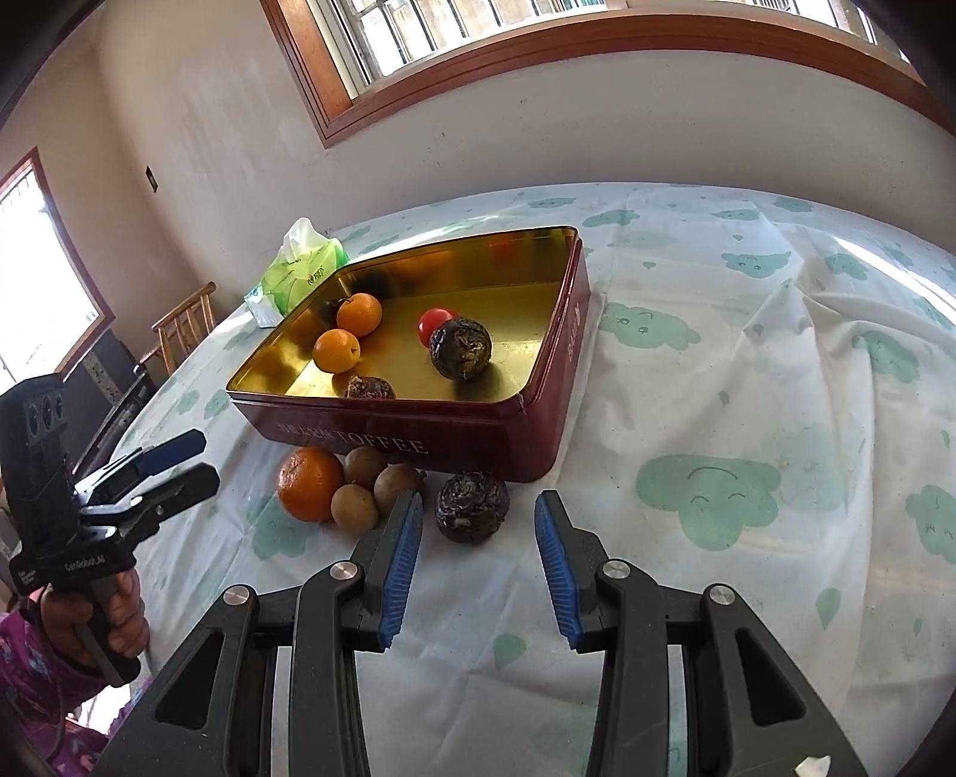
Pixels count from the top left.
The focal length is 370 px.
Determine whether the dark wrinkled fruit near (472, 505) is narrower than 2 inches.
Yep
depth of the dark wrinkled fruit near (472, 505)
Depth: 5.5 inches.
